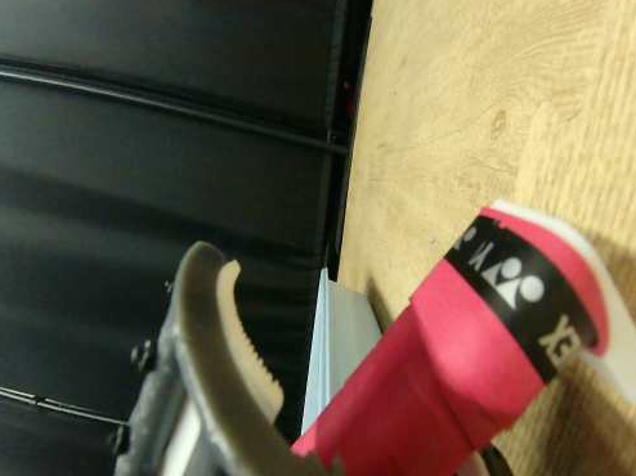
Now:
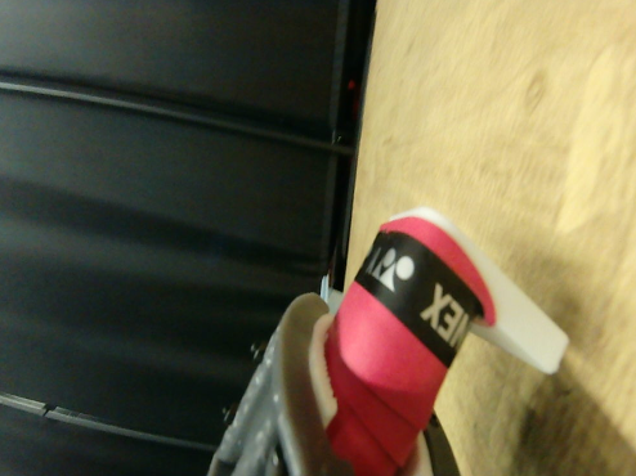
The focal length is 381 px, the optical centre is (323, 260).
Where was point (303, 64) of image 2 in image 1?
[298, 66]
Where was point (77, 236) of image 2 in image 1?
[72, 224]
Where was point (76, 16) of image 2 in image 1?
[76, 8]
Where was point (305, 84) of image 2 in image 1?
[300, 84]
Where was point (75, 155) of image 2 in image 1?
[71, 144]
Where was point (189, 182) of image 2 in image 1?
[185, 175]
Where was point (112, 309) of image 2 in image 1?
[106, 297]
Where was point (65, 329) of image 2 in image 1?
[58, 316]
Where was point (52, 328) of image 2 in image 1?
[45, 315]
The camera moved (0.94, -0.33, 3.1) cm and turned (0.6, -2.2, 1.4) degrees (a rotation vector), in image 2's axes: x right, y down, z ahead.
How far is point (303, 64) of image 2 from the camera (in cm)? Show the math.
In image 1: (298, 66)
Lens distortion: small
Corrected for the turn = (298, 66) rotated by (-0.6, 2.2, -1.4) degrees = (308, 72)
Shift in y = 72 - 64 = 8 px, too small to triangulate
Depth by eye ~ 68.8 cm
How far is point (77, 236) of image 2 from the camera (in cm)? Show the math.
In image 1: (72, 224)
Lens distortion: small
Corrected for the turn = (72, 224) rotated by (-0.6, 2.2, -1.4) degrees = (92, 235)
Shift in x = 92 - 77 = 15 px
Pixels from centre = 92 - 323 = -231 px
Depth = (focal length * move right - pixels from centre * move ahead) / shift = (381 * 0.94 - (-231) * 3.1) / 15 = (358.14 - (-716.1)) / 15 = 1074.24 / 15 = 71.6 cm
